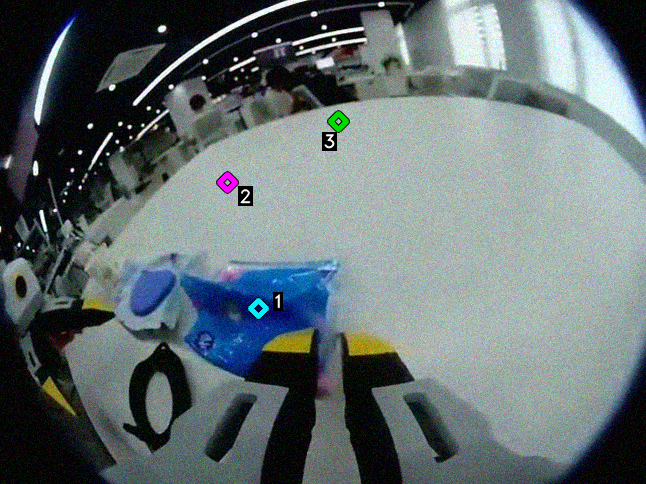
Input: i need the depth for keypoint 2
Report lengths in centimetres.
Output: 41.5
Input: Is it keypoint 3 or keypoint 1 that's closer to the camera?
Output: keypoint 1
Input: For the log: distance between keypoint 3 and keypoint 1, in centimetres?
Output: 56.9
